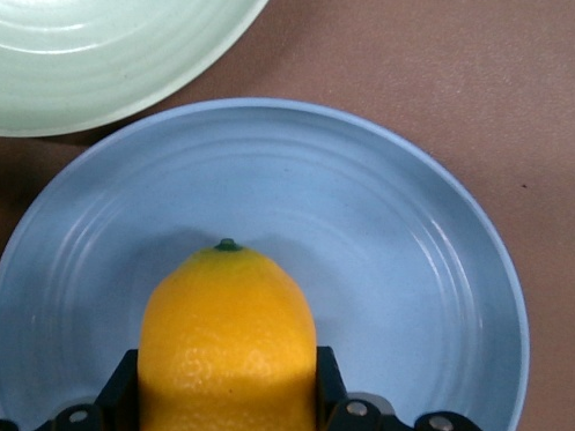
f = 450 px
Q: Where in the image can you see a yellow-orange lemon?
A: (x=227, y=359)
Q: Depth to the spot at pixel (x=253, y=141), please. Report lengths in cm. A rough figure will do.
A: about 16 centimetres
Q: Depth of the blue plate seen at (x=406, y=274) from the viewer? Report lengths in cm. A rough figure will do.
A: about 18 centimetres
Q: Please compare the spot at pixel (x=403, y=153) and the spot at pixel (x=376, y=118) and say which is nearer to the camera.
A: the spot at pixel (x=403, y=153)
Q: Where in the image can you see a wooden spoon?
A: no wooden spoon visible
